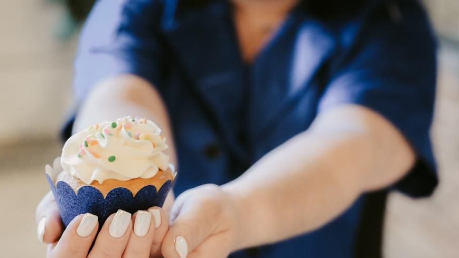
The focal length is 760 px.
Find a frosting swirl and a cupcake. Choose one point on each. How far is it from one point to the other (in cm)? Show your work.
Frosting swirl: at (116, 151), depth ≈ 42.2 cm
Cupcake: at (111, 169), depth ≈ 41.9 cm
Gap across the image ≈ 1.1 cm
Depth gap = 42.2 - 41.9 = 0.3 cm
Total distance = √(gap across the image² + depth gap²) = √(1.1² + 0.3²) = 1.1 cm
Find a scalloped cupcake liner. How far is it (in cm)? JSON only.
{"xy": [99, 201], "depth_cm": 41.9}
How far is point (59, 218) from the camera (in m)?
0.434
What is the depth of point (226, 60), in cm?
56.2
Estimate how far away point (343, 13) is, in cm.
56.4
